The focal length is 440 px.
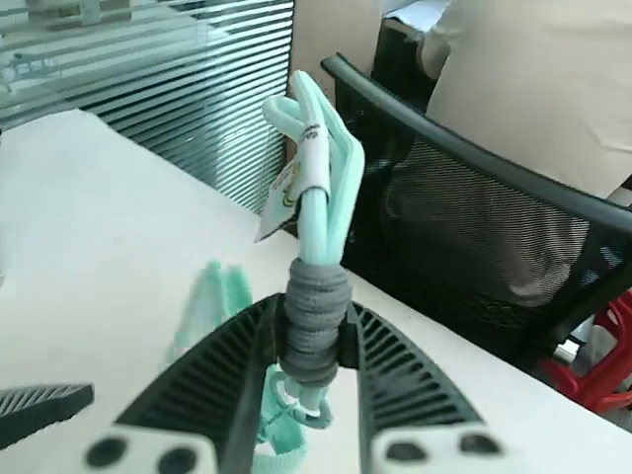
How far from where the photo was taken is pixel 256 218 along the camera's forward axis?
633 mm

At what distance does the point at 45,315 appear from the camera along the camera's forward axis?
455 millimetres

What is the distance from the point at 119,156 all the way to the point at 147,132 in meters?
0.289

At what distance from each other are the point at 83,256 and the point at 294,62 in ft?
2.529

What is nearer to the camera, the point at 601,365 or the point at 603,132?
the point at 603,132

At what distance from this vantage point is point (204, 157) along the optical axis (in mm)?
1118

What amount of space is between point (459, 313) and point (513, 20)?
44.4cm

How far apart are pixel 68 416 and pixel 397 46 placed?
1448 millimetres

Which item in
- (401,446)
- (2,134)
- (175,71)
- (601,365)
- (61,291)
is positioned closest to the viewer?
(401,446)

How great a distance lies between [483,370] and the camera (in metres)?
0.513

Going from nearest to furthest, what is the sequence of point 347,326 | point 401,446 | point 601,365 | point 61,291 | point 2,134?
point 401,446 < point 347,326 < point 61,291 < point 2,134 < point 601,365

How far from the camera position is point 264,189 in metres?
1.410

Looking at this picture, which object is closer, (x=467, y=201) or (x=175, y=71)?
(x=467, y=201)

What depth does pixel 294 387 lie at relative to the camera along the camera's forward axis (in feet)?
0.468

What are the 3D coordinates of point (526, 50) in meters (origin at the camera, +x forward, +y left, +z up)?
(0.628, -0.282, 0.262)

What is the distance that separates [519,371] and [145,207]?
0.516 m

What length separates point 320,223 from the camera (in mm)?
127

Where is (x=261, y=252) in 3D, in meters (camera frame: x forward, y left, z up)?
(0.586, 0.085, -0.020)

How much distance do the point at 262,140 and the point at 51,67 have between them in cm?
62.0

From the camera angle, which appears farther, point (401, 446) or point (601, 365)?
point (601, 365)

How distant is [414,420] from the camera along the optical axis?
8.7 centimetres

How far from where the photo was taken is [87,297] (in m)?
0.483

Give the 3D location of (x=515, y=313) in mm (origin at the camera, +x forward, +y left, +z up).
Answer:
(702, -299, -120)
